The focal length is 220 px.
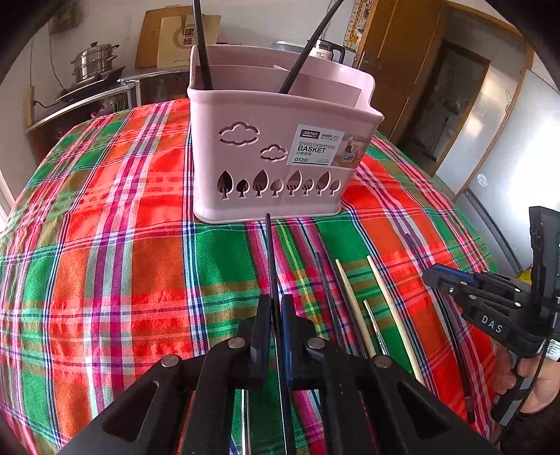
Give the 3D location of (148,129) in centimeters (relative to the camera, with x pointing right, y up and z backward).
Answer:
(-21.0, 18.8, -26.7)

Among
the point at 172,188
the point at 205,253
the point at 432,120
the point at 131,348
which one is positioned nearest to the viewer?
the point at 131,348

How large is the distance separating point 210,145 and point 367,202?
0.185 m

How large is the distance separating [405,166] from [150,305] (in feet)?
1.499

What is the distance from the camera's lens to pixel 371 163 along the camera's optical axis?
31.0cm

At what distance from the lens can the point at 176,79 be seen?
0.895 m

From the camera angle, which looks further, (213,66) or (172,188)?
(172,188)

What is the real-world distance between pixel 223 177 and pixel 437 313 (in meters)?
0.231

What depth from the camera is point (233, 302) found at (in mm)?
139

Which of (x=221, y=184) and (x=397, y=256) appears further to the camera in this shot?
(x=397, y=256)

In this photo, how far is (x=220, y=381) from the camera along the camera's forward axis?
0.187ft

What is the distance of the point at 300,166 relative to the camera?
15.9cm

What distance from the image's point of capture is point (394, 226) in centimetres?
22.1

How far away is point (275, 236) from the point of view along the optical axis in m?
0.179

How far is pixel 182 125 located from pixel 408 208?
0.363m

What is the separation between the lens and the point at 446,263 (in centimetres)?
20.6

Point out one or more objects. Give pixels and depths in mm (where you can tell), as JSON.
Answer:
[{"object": "thin black chopstick", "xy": [268, 245]}, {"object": "plaid cloth", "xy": [105, 245], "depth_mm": 137}, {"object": "pink basket", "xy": [280, 154], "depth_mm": 145}]

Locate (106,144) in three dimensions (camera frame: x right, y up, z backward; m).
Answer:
(-0.268, 0.158, -0.230)
